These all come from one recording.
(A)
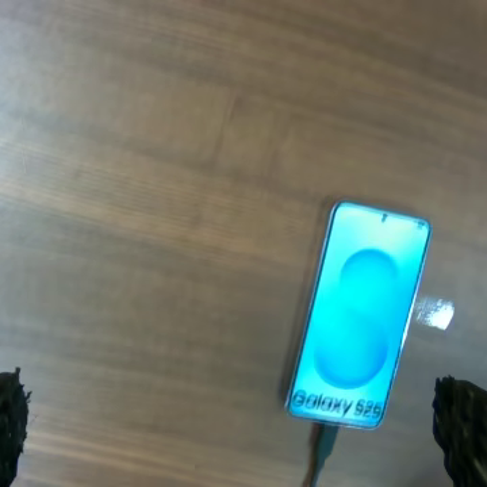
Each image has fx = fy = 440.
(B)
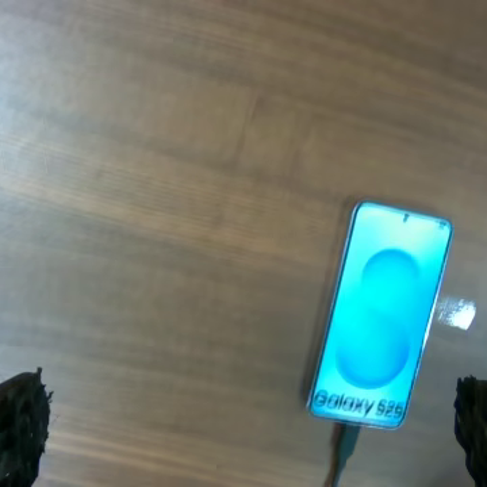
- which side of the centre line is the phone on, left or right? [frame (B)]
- Right.
